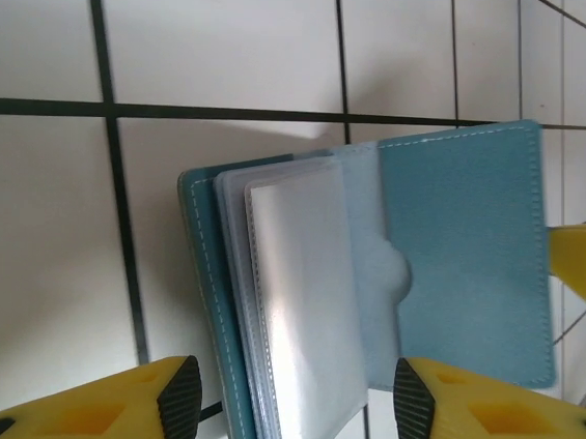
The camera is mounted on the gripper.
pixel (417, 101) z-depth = 22 centimetres
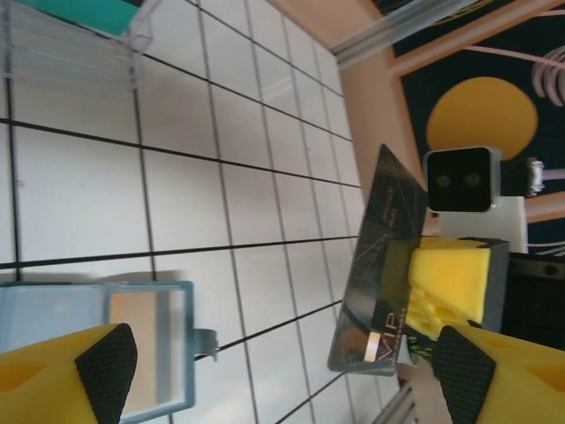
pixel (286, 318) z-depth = 44 centimetres
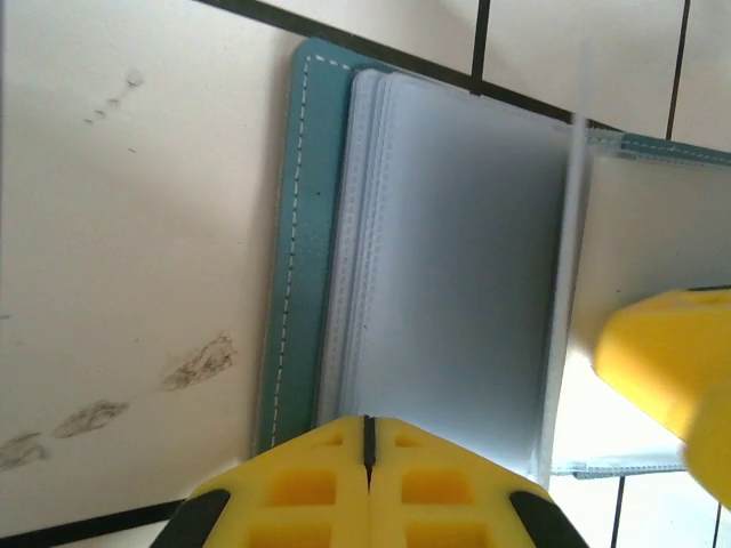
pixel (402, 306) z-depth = 11 centimetres
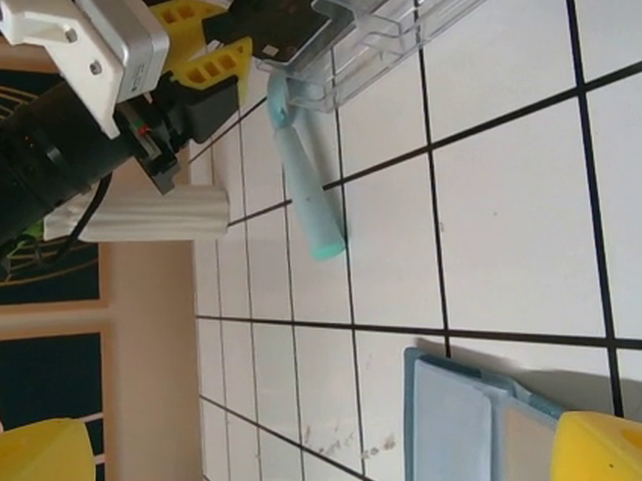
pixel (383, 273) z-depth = 37 centimetres
